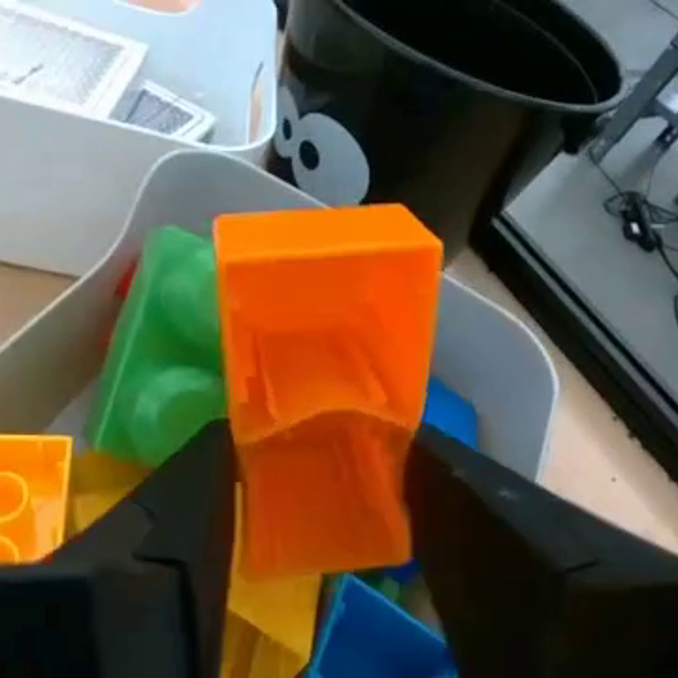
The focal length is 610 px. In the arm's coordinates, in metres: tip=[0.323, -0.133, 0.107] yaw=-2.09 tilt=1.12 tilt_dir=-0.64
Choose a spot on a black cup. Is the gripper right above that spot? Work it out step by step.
Black cup: at (441, 91)
Going straight down, the gripper lands at: (326, 446)
Offset right in the image ≈ 0.046 m
Offset up in the image ≈ 0.141 m
Image right, in the arm's axes = (cos(yaw), sin(yaw)) = (cos(-2.09), sin(-2.09)) = (-0.496, -0.868)
Image up, in the arm's axes = (-sin(yaw), cos(yaw)) = (0.868, -0.496)
Move = offset right · image right + offset up · image up = 0.046 · (-0.496, -0.868) + 0.141 · (0.868, -0.496) = (0.100, -0.110) m
Target = tip + move = (0.323, -0.133) + (0.100, -0.110) = (0.423, -0.243) m
Length of the move = √(0.100² + (-0.110)²) = 0.149 m
Lined up (within 0.02 m)? 0.149 ≥ 0.02, so no
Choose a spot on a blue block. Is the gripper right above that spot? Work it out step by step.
Blue block: at (373, 624)
Going straight down, the gripper lands at: (326, 446)
Offset right in the image ≈ 0.022 m
Offset up in the image ≈ -0.018 m
Image right, in the arm's axes = (cos(yaw), sin(yaw)) = (cos(-2.09), sin(-2.09)) = (-0.496, -0.868)
Image up, in the arm's axes = (-sin(yaw), cos(yaw)) = (0.868, -0.496)
Move = offset right · image right + offset up · image up = 0.022 · (-0.496, -0.868) + (-0.018) · (0.868, -0.496) = (-0.027, -0.010) m
Target = tip + move = (0.323, -0.133) + (-0.027, -0.010) = (0.296, -0.143) m
Length of the move = √((-0.027)² + (-0.010)²) = 0.029 m
Lined up (within 0.02 m)? 0.029 ≥ 0.02, so no
